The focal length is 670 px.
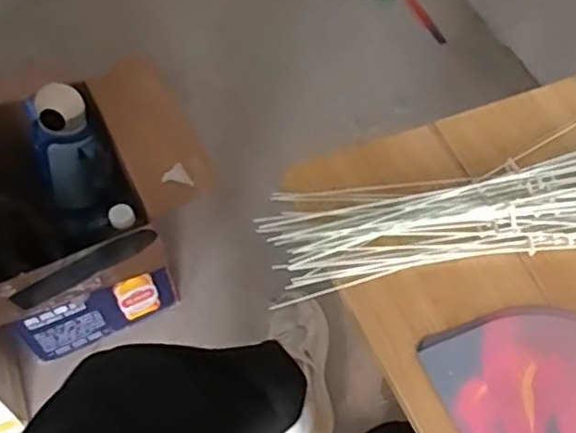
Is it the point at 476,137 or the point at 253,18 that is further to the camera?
the point at 253,18

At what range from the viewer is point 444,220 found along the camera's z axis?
552 millimetres

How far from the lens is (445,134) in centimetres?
61.6

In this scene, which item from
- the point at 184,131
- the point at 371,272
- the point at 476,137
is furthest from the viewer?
the point at 184,131

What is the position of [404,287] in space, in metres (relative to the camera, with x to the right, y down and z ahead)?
(0.094, 0.058, 0.525)

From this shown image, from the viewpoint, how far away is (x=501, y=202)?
55.5 cm

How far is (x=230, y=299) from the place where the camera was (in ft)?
3.569

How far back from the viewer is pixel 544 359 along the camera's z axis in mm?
479

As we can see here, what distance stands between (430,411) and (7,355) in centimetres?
74.5

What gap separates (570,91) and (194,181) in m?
0.520

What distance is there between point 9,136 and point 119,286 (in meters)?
0.271

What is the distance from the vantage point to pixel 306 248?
537 mm

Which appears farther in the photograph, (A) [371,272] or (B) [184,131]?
(B) [184,131]

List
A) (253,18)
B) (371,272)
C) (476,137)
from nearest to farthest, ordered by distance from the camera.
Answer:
(371,272) → (476,137) → (253,18)

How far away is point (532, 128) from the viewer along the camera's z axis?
2.025ft

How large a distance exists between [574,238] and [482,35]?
1067 mm

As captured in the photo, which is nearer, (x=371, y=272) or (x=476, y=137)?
(x=371, y=272)

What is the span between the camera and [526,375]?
18.58 inches

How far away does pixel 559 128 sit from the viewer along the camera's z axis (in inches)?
24.47

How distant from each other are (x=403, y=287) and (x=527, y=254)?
0.110m

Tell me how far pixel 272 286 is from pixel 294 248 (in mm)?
562

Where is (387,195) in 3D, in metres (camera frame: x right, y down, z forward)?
(0.086, -0.016, 0.567)

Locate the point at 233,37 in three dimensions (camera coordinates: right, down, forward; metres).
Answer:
(-0.107, -0.372, 1.511)
